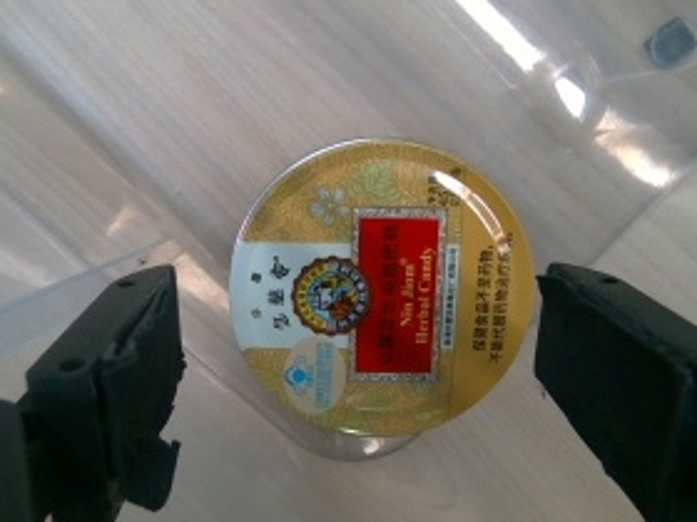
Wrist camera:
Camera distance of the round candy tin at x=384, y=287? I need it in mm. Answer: The round candy tin at x=384, y=287 sits about 124 mm away.
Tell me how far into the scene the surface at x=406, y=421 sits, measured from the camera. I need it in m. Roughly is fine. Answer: About 0.13 m from the camera.
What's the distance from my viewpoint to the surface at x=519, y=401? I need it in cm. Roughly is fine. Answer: 16 cm, roughly.
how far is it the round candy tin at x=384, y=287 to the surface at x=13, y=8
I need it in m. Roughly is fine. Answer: I'd say 0.12 m.
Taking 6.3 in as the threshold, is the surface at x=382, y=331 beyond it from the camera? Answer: nope
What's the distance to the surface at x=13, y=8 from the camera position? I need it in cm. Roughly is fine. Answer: Somewhere near 13 cm.
